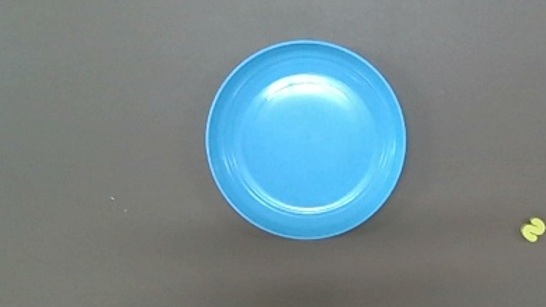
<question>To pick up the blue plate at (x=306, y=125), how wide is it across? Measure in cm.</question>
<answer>19.6 cm</answer>
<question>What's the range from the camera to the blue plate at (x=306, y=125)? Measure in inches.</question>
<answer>22.0 in</answer>
